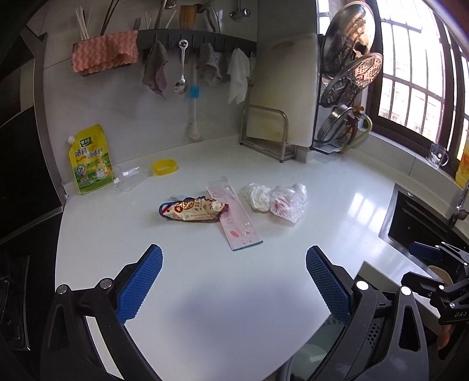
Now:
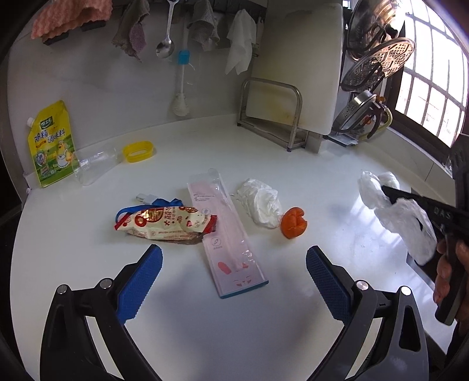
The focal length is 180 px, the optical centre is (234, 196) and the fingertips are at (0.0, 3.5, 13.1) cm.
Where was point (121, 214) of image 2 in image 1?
[163, 206]
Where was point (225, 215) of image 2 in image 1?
[233, 205]
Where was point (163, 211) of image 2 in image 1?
[194, 201]
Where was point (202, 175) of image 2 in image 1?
[216, 181]
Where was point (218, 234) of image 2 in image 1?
[229, 215]
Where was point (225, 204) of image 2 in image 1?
[234, 199]
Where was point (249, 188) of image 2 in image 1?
[249, 188]
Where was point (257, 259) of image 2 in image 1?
[255, 229]
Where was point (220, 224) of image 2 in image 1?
[230, 209]
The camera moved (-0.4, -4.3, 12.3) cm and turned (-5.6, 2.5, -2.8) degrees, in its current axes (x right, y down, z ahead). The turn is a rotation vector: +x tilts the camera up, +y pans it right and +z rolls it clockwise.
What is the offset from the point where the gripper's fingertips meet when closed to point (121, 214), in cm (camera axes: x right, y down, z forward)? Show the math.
Same point in image 1: (163, 206)
Lens distortion: too large to triangulate
Depth ≈ 19.5 cm
Right of the camera ≈ -14.3 cm
Down from the camera ≈ 2.3 cm
Offset = (right, down, depth) − fingertips = (-14.3, 2.3, 19.5) − (0.0, 3.5, 13.1) = (-14.3, -1.2, 6.4) cm
Between the fingers? no
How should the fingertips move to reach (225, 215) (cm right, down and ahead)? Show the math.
Same point in image 1: (233, 205)
Lens distortion: small
Without the rotation = (233, 205) rotated by (5.6, -2.5, 2.8) degrees = (225, 187)
Parallax in y = 187 − 215 = -28 px
Pixels from centre = 187 − 196 = -9 px
Depth = (focal length × move down − pixels from centre × move ahead) / parallax = (180 × (-4.3) − (-9) × 12.3) / (-28) = (-774 − (-110.7)) / (-28) = -663.3 / (-28) = 23.7 cm
Right of the camera = (x − centre x) × depth / focal length = (225 − 234) × 23.7 / 180 = -1.2 cm
Down from the camera = (y − centre y) × depth / focal length = (215 − 196) × 23.7 / 180 = 2.5 cm
Offset = (right, down, depth) − fingertips = (-1.2, 2.5, 23.7) − (0.0, 3.5, 13.1) = (-1.2, -1.0, 10.6) cm
Between the fingers? no
